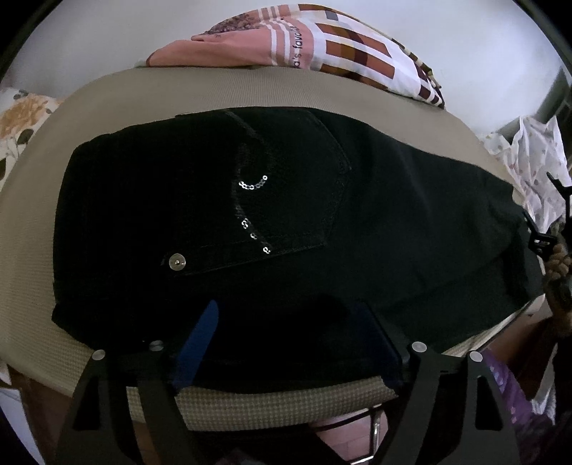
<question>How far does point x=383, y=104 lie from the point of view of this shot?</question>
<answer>32.8 centimetres.</answer>
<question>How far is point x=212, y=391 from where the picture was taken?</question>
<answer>10.6 centimetres.</answer>
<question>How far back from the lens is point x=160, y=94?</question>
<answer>23.7 centimetres.</answer>
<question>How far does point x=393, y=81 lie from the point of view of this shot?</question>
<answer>34.9 centimetres.</answer>
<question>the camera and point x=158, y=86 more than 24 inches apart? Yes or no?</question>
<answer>No.</answer>
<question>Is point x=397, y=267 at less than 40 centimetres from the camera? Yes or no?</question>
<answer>Yes.</answer>
